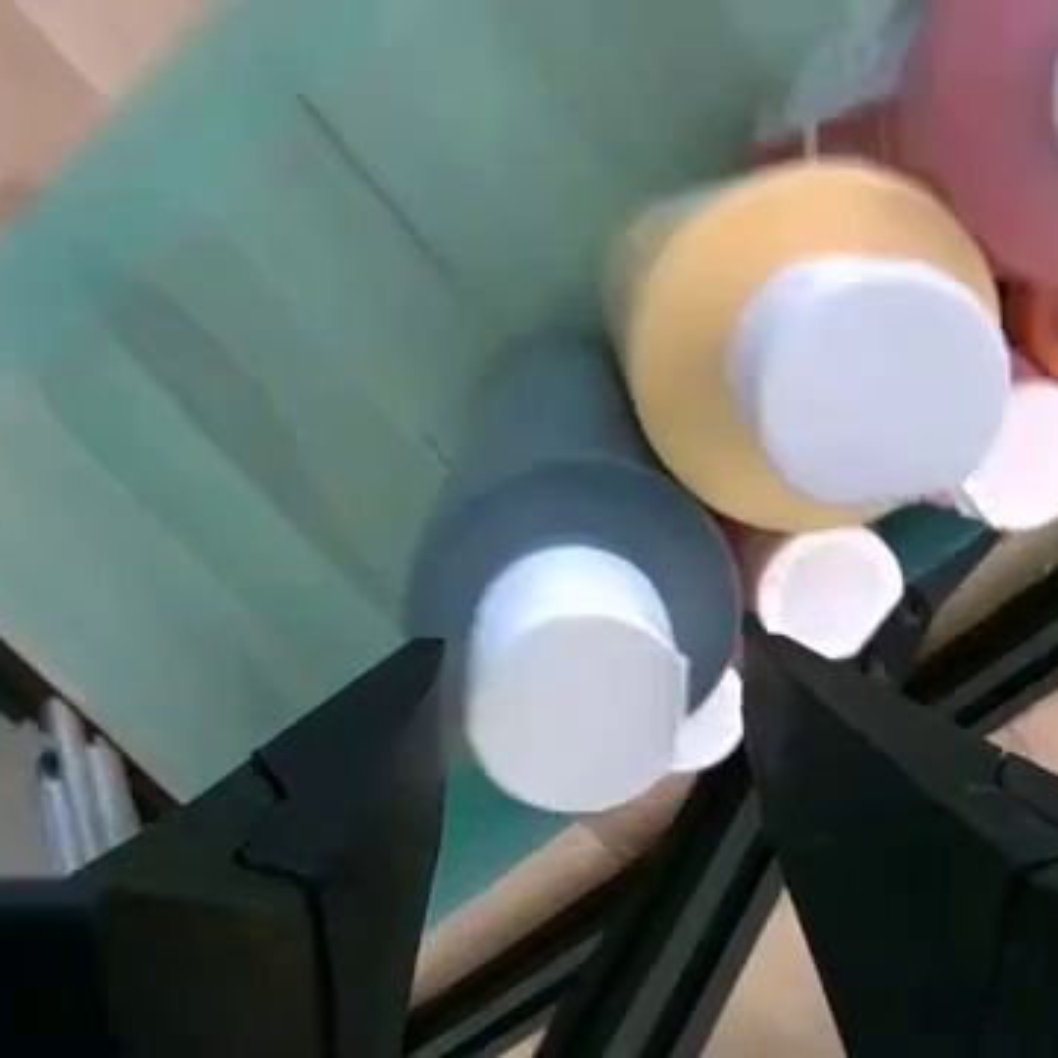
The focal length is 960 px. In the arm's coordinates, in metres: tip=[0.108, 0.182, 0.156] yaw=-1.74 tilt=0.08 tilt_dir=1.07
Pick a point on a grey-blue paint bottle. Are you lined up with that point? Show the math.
Grey-blue paint bottle: pixel (545, 533)
Going straight down, the gripper lands at: (620, 679)
Gap right in the picture ≈ -0.011 m
Gap up in the picture ≈ 0.009 m
Picture right, in the arm's axes = (cos(yaw), sin(yaw)) = (cos(-1.74), sin(-1.74)) = (-0.168, -0.986)
Picture up, in the arm's axes = (-sin(yaw), cos(yaw)) = (0.986, -0.168)
Move = gap right · picture right + gap up · picture up = -0.011 · (-0.168, -0.986) + 0.009 · (0.986, -0.168) = (0.011, 0.009) m
Target = tip + move = (0.108, 0.182) + (0.011, 0.009) = (0.119, 0.191) m
Length of the move = √(0.011² + 0.009²) = 0.014 m
Lined up (within 0.02 m)? 0.014 < 0.02, so yes
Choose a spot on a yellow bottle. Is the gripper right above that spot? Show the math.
Yellow bottle: pixel (753, 327)
Going straight down, the gripper lands at: (620, 679)
Gap right in the picture ≈ 0.014 m
Gap up in the picture ≈ 0.038 m
Picture right, in the arm's axes = (cos(yaw), sin(yaw)) = (cos(-1.74), sin(-1.74)) = (-0.168, -0.986)
Picture up, in the arm's axes = (-sin(yaw), cos(yaw)) = (0.986, -0.168)
Move = gap right · picture right + gap up · picture up = 0.014 · (-0.168, -0.986) + 0.038 · (0.986, -0.168) = (0.035, -0.020) m
Target = tip + move = (0.108, 0.182) + (0.035, -0.020) = (0.143, 0.162) m
Length of the move = √(0.035² + (-0.020)²) = 0.040 m
Lined up (within 0.02 m)? 0.040 ≥ 0.02, so no
